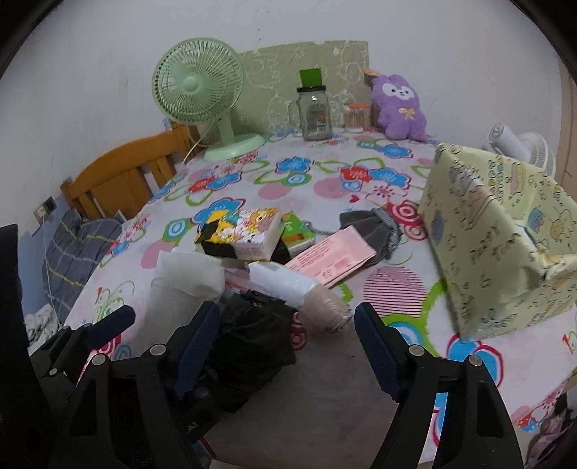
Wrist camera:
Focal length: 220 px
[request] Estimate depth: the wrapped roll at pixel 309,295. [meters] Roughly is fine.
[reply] 0.16
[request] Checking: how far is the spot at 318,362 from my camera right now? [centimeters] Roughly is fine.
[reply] 14
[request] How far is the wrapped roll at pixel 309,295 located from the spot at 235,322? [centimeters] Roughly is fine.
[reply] 6
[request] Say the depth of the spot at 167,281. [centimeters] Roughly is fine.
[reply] 16
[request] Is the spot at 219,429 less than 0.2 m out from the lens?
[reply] yep
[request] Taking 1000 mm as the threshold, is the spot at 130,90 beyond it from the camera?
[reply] nope
